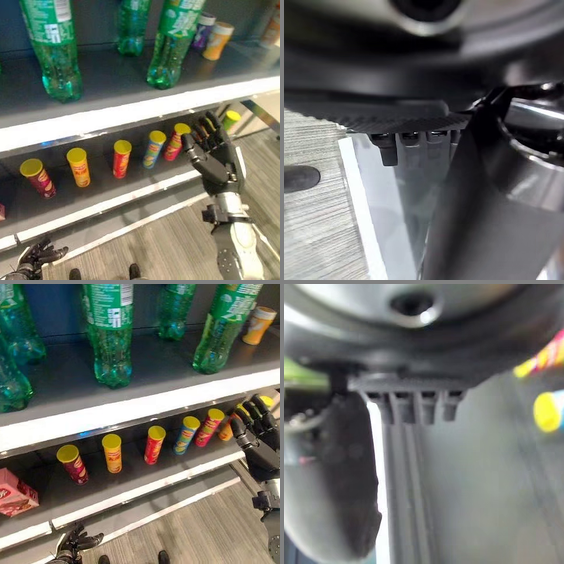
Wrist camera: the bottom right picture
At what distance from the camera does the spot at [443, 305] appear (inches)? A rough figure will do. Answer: It's roughly 2 inches from the lens.
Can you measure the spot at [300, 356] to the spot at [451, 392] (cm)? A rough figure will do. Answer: About 6 centimetres.
